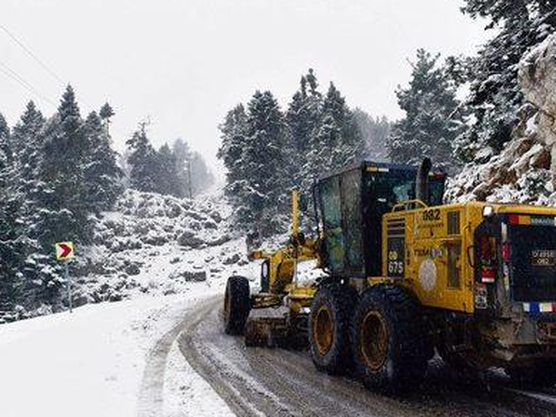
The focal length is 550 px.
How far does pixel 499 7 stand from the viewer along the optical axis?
1626cm

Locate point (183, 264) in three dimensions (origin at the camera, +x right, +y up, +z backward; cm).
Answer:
(-865, -519, -5047)

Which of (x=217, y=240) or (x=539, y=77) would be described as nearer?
(x=539, y=77)

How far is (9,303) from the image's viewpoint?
101 feet

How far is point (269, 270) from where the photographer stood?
43.6 feet

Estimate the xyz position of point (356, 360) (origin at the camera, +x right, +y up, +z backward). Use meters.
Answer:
(1.08, -2.10, -7.55)

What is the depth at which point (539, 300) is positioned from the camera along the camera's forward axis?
6365 mm

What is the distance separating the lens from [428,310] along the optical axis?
7.30 meters

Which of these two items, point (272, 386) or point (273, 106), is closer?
point (272, 386)

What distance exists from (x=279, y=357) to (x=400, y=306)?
3.69 meters

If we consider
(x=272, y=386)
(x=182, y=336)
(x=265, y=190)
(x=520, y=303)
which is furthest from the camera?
(x=265, y=190)

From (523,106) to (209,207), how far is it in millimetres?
52781

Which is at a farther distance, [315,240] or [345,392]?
[315,240]

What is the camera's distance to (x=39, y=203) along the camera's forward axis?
46.5m

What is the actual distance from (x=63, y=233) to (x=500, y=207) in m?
44.2

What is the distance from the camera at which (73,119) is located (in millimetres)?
55483

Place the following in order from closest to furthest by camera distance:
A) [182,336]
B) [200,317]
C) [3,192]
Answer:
[182,336] < [200,317] < [3,192]

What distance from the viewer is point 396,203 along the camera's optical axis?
8.43 metres

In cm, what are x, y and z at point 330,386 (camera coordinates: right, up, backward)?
(73, -246, -759)

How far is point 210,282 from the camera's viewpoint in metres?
43.5

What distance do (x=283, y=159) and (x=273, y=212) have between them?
6170 millimetres

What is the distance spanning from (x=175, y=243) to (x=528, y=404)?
52128 mm

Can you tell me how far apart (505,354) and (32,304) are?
120ft
